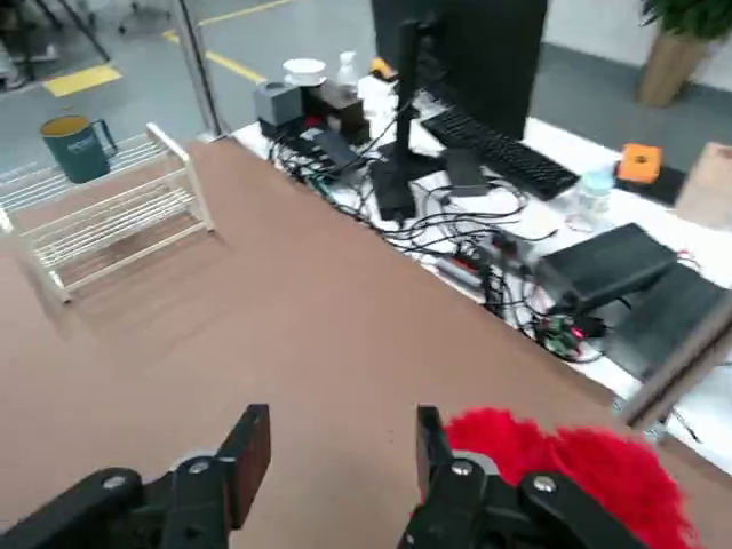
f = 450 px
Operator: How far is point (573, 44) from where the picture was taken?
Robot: 3194 mm.
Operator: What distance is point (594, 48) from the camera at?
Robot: 3106 mm.
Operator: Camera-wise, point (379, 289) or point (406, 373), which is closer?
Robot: Point (406, 373).
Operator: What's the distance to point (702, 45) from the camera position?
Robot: 2538 mm.
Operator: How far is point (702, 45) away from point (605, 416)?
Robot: 2910 mm.
